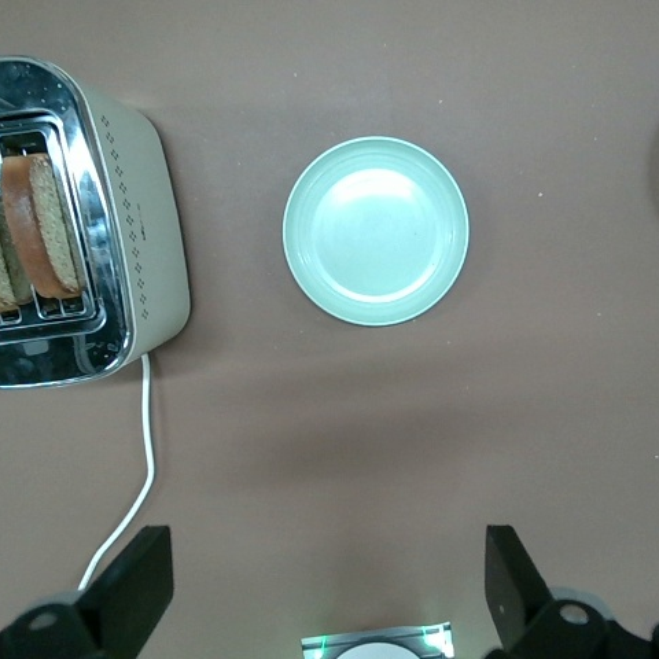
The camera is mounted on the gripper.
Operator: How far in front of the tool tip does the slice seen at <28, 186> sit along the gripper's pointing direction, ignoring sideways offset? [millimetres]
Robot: I'd say 220 millimetres.
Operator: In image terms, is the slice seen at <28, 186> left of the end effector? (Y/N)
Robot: Y
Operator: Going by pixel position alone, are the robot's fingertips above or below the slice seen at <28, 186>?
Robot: The robot's fingertips appear below the slice seen at <28, 186> in the 2D image.
